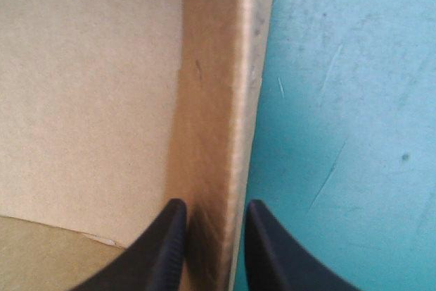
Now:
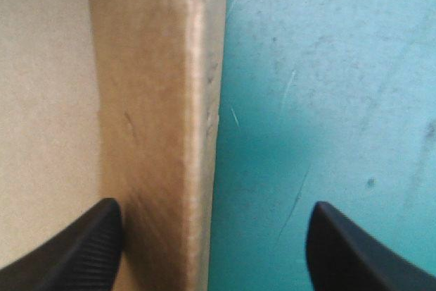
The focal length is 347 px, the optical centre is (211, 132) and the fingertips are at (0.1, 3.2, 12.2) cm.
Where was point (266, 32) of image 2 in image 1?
[318, 7]
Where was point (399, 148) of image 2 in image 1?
out of view
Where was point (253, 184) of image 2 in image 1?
[291, 152]
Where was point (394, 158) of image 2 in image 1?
[430, 136]
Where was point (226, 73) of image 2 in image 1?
[277, 44]
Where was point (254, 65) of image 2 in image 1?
[304, 37]
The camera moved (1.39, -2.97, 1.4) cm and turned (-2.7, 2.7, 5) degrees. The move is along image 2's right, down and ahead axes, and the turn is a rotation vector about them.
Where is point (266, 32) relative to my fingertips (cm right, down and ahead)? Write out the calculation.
Match in image 1: (318, 7)
Lens distortion: small
Without the rotation = (318, 7) rotated by (2.7, -2.7, -5) degrees = (290, -18)
Shift in y = -18 - 32 = -50 px
Pixels from centre = -18 - 132 = -150 px
Depth = (focal length × move down - pixels from centre × move ahead) / shift = (347 × (-2.97) - (-150) × 1.4) / (-50) = (-1030.59 - (-210)) / (-50) = -820.59 / (-50) = 16.4 cm
Right of the camera = (x - centre x) × depth / focal length = (266 - 211) × 16.4 / 347 = 2.6 cm
Down from the camera = (y - centre y) × depth / focal length = (32 - 132) × 16.4 / 347 = -4.7 cm
Offset = (right, down, depth) - fingertips = (2.6, -4.7, 16.4) - (0.1, 3.2, 12.2) = (2.5, -7.9, 4.2) cm
Between the fingers? no
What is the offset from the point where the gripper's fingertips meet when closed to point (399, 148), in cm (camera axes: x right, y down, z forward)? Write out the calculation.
Match in image 1: out of view, so can't triangulate
Depth ≈ 17.3 cm
Right of the camera = (x - centre x) × depth / focal length = (399 - 211) × 17.3 / 347 = 9.4 cm
Down from the camera = (y - centre y) × depth / focal length = (148 - 132) × 17.3 / 347 = 0.8 cm
Offset = (right, down, depth) - fingertips = (9.4, 0.8, 17.3) - (0.1, 3.2, 12.2) = (9.3, -2.4, 5.1) cm
Between the fingers? no
